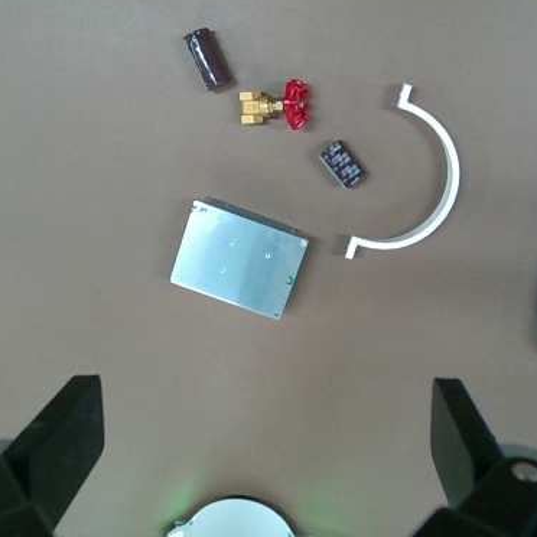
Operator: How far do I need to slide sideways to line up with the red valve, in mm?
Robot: Right 3 millimeters.
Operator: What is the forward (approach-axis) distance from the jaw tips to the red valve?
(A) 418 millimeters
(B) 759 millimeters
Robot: A
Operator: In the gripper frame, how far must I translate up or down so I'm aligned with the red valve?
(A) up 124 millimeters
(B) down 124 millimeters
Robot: A
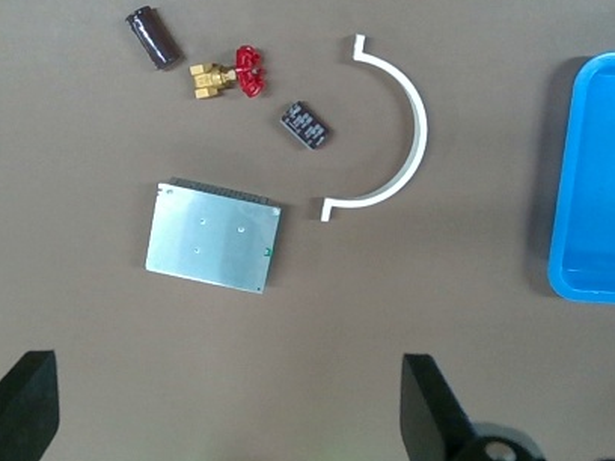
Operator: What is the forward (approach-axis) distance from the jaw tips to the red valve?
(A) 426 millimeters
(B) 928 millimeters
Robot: A
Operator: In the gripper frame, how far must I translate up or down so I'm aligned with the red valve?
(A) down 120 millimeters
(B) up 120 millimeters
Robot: B
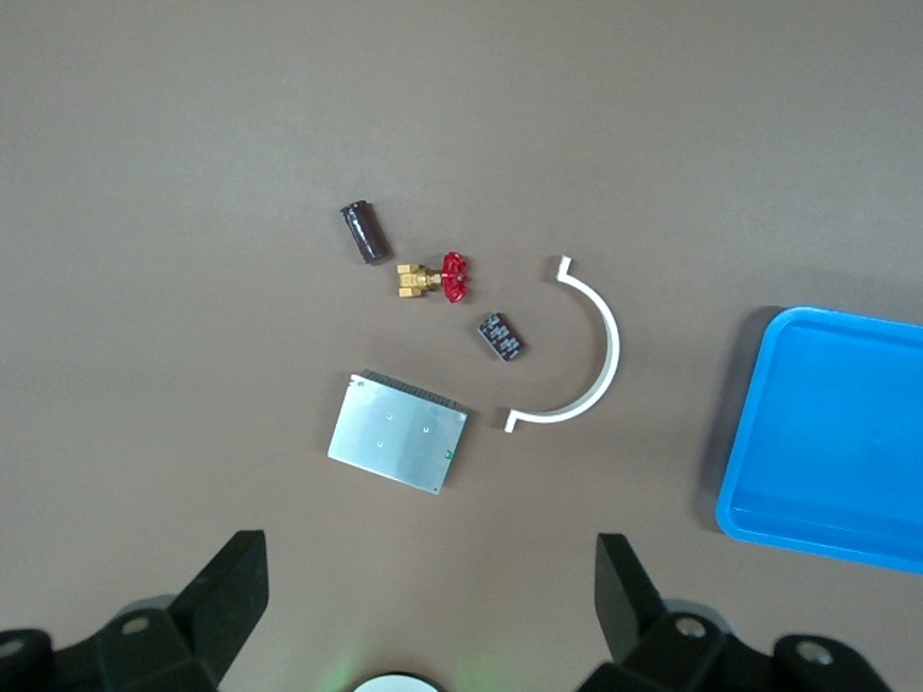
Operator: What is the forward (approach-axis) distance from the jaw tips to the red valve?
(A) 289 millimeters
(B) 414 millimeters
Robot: B
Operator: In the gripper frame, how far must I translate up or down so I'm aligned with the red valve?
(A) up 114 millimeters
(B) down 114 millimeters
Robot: A
